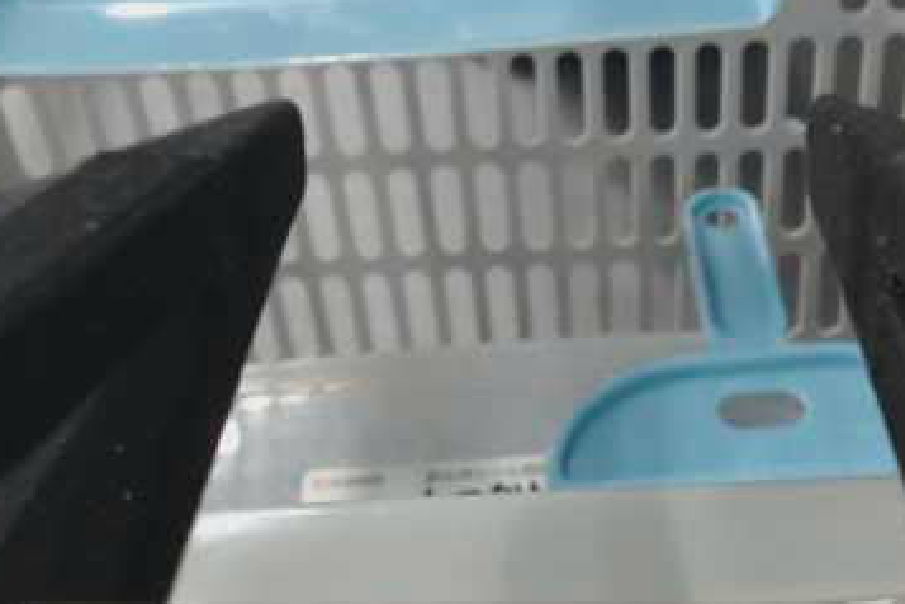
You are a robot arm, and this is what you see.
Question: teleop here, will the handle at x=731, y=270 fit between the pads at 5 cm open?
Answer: Yep.

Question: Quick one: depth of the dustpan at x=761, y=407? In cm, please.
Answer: Approximately 44.5 cm.

